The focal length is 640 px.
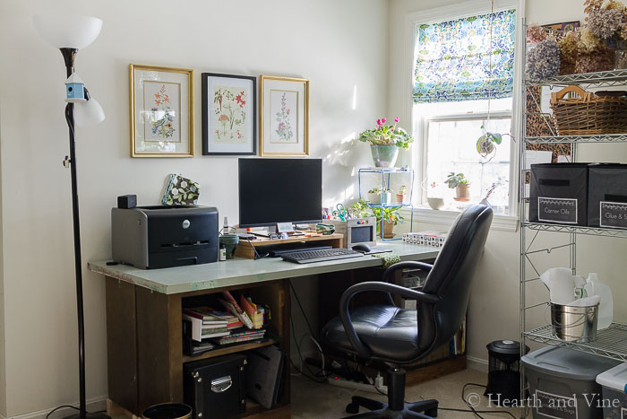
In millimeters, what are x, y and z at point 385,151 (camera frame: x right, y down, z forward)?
(439, -354, 3879)

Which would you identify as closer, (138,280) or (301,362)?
(138,280)

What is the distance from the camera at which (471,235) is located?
8.13ft

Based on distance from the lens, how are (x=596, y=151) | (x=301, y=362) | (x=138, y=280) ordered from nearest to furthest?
(x=138, y=280)
(x=596, y=151)
(x=301, y=362)

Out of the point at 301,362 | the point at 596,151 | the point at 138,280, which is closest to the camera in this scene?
the point at 138,280

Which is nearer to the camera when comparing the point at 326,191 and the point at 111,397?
the point at 111,397

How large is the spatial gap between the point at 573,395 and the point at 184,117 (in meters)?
2.25

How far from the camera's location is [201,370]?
2.67m

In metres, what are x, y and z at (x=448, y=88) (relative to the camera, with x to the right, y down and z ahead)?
(0.82, -0.74, 3.89)

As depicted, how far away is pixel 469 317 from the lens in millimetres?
3812

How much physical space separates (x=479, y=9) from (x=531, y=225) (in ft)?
4.75

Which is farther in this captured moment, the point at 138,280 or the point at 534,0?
the point at 534,0

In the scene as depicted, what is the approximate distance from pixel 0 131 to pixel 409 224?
2.45m

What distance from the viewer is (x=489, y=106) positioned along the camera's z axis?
374cm

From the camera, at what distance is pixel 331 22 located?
153 inches

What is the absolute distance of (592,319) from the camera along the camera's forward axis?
2.80 meters

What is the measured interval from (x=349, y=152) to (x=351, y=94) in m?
0.37

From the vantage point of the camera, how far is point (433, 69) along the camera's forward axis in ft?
13.1

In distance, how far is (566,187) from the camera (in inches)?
110

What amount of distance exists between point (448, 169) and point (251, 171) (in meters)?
1.44

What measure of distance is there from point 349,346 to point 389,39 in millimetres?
2321

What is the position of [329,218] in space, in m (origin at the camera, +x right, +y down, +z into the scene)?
(0.09, 0.05, 3.85)

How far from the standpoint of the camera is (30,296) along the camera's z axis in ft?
9.53
